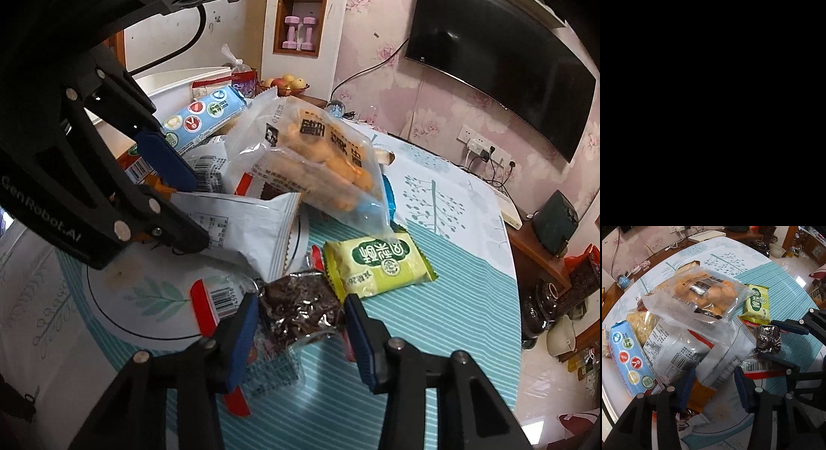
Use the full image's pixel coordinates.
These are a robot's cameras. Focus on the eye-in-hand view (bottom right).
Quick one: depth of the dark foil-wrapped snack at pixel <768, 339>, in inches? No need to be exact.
about 5in

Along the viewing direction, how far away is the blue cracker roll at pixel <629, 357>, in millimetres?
about 98mm

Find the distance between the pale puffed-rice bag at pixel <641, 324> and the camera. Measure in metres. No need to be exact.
about 0.15m

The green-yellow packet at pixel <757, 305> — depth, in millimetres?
about 148mm

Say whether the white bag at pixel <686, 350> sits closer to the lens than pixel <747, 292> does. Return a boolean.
true

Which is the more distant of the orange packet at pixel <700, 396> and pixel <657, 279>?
pixel <657, 279>

